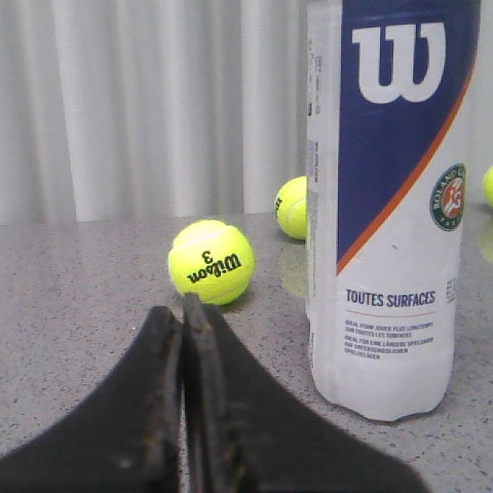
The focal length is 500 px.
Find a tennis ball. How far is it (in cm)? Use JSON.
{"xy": [211, 256], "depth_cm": 37.4}
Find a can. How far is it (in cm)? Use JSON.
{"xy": [390, 62], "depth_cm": 20.8}
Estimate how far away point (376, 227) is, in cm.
22.9
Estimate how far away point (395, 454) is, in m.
0.24
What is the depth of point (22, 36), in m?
0.66
